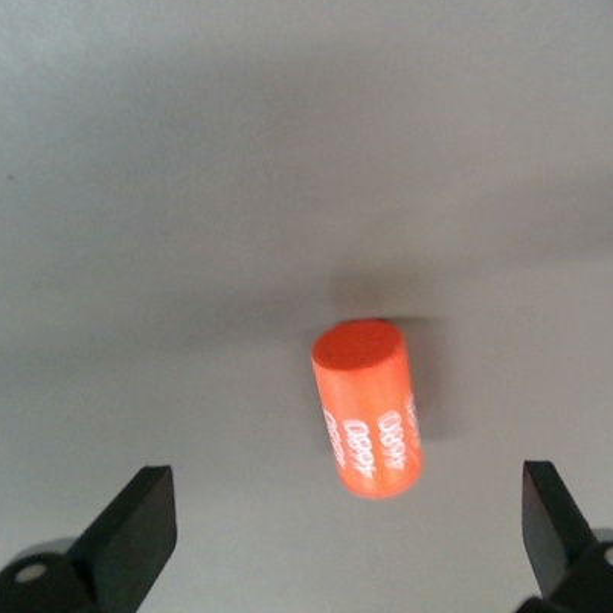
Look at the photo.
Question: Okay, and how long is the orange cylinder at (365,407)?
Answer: 9.2 centimetres

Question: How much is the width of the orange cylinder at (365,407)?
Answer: 4.6 centimetres

